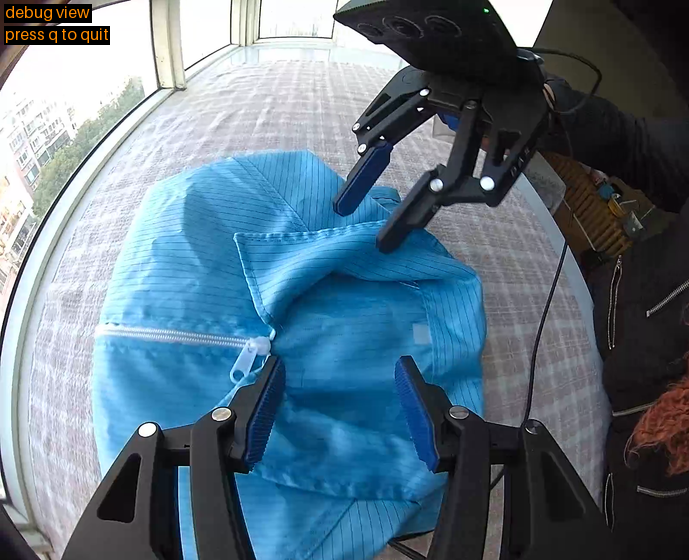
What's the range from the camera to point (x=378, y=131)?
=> 153 millimeters from the camera.
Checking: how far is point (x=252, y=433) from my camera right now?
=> It's roughly 72 millimeters from the lens.
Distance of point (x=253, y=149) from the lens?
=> 345 millimeters or so.
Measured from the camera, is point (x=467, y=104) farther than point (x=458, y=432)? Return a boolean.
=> True
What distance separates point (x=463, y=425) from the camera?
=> It's 70 millimeters away.
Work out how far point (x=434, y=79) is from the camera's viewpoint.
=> Close to 126 millimeters.
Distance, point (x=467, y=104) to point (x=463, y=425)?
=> Around 160 millimeters, point to point.
